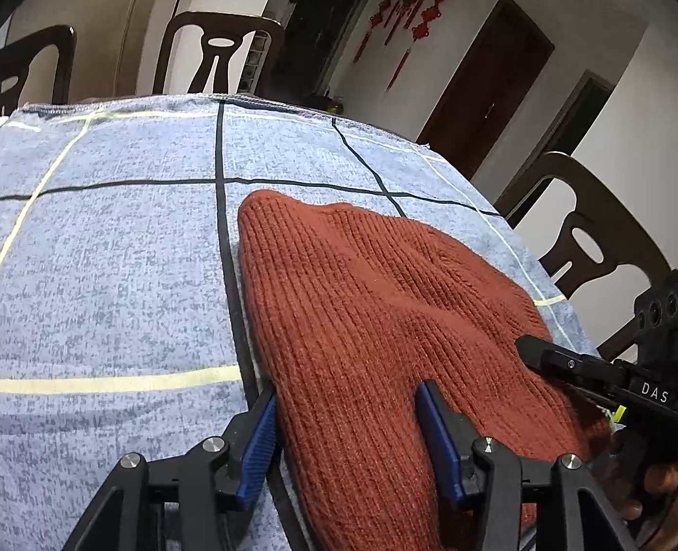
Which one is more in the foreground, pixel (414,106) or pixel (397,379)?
The nearer one is pixel (397,379).
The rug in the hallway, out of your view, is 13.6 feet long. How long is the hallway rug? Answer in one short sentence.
The hallway rug is 13.6 feet long.
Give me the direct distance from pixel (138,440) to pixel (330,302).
Roughly 98 millimetres.
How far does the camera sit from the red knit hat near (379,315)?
The camera is 126 millimetres from the red knit hat near (379,315).
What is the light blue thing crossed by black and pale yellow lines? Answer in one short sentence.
It is a tablecloth.
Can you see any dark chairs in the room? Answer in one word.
Yes
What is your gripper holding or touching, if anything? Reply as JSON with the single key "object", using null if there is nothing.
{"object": "rust-red ribbed knit fabric item"}
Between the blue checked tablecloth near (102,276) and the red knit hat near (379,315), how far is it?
approx 144 millimetres
